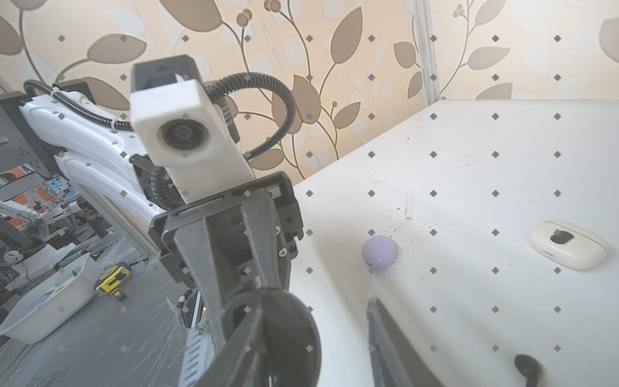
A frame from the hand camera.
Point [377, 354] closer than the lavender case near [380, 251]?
Yes
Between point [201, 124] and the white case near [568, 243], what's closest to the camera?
Point [201, 124]
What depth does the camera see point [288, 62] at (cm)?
~60.2 centimetres
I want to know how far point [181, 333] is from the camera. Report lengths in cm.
~35.3 centimetres
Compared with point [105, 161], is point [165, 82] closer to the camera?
Yes
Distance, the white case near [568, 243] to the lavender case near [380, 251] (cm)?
~19.2 centimetres
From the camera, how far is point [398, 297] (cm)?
~26.9 centimetres
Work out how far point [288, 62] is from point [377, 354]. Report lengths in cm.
~65.5 centimetres
